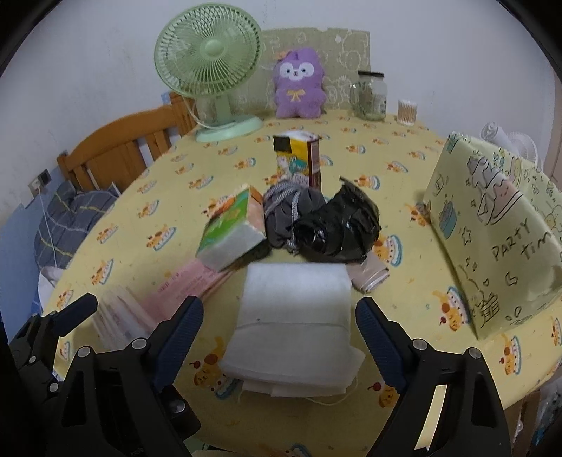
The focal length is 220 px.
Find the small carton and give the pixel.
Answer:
[299, 158]

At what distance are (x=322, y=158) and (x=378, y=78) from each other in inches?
13.37

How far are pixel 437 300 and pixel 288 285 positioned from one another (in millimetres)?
120

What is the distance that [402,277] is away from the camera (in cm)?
15.3

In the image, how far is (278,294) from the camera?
0.425 ft

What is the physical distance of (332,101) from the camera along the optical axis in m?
0.543

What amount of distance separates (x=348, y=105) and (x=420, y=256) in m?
0.578

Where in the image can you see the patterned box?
(492, 225)

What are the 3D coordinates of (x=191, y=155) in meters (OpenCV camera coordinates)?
(-0.177, -0.173, 0.390)

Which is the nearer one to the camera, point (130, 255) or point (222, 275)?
point (222, 275)

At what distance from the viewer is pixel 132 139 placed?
628 mm

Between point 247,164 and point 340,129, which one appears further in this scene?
point 340,129

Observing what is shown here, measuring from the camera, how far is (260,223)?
0.155m

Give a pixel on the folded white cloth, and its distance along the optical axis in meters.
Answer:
(295, 316), 0.116 meters

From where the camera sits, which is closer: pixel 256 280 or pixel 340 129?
pixel 256 280

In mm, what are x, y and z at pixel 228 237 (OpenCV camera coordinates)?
(-35, -2, 149)

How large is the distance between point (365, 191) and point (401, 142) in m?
0.233

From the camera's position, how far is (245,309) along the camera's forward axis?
128mm

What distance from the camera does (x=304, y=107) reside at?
0.472m

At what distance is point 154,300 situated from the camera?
0.496 feet
